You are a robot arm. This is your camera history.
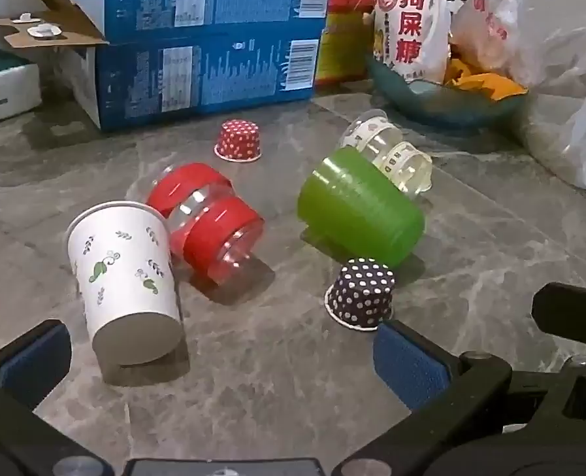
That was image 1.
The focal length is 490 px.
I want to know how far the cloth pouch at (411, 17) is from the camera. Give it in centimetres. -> ~55.8 cm
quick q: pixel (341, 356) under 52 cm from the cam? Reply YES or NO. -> YES
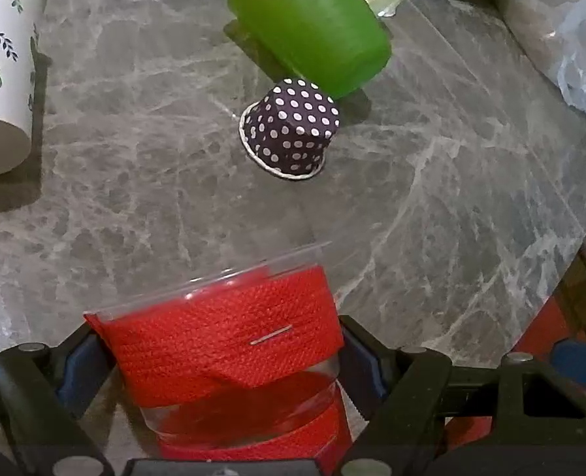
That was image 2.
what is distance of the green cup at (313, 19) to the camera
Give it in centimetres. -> ~23.7 cm
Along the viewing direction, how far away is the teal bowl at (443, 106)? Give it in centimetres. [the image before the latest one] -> ~58.4 cm
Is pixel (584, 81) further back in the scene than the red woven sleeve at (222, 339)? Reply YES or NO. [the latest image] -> YES
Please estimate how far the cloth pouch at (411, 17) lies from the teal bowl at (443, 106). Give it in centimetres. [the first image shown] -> ~12.0 cm
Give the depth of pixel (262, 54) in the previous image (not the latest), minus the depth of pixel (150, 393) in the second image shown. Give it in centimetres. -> 46.3 cm
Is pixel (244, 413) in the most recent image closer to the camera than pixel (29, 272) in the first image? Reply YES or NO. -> YES
